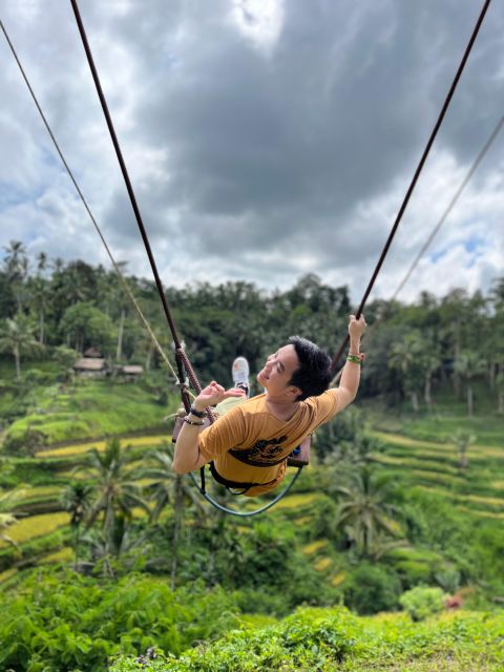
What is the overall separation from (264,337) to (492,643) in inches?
1653

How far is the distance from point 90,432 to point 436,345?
31931 millimetres

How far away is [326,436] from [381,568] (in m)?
15.4

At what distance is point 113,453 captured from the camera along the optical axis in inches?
611

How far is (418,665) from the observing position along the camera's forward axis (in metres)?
4.46

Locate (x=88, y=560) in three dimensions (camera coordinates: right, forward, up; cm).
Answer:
(-519, 1585, -713)

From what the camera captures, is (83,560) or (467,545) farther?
(467,545)

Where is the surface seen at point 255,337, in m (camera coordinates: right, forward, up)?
(0.35, 47.34, -0.15)

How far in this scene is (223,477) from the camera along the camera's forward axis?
2834 mm

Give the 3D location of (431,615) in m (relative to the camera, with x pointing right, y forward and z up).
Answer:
(6.00, 16.70, -9.38)

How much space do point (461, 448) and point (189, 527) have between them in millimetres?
20346

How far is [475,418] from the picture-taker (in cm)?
3981

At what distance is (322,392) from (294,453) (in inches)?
41.3

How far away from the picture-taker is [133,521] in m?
22.1

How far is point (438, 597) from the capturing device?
17766 mm

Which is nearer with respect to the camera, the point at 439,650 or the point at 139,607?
the point at 439,650

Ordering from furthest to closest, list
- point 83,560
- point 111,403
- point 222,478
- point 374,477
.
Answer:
1. point 111,403
2. point 374,477
3. point 83,560
4. point 222,478

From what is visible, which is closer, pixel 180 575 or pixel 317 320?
pixel 180 575

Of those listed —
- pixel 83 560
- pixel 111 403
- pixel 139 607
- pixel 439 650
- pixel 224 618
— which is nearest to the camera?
pixel 439 650

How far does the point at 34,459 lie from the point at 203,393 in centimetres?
2467

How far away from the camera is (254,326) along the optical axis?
48688 millimetres

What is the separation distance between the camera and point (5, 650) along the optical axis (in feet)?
16.2

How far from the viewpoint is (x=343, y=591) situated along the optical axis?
19141mm
